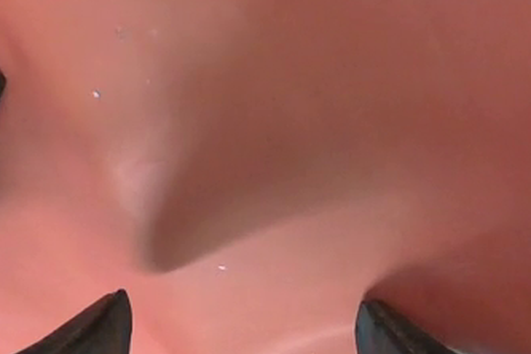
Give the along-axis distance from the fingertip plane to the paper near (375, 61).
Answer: roughly 2.1 centimetres
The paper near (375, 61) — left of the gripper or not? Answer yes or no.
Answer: no
